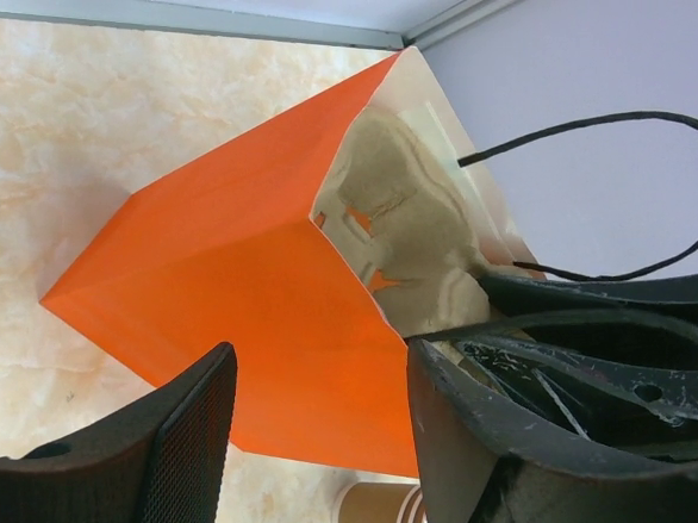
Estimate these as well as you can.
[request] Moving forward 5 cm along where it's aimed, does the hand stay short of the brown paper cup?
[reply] Yes
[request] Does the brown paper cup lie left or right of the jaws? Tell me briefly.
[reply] That's right.
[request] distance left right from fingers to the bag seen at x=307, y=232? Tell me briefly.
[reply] 0.5 cm to the left or so.
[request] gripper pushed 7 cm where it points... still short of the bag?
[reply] No
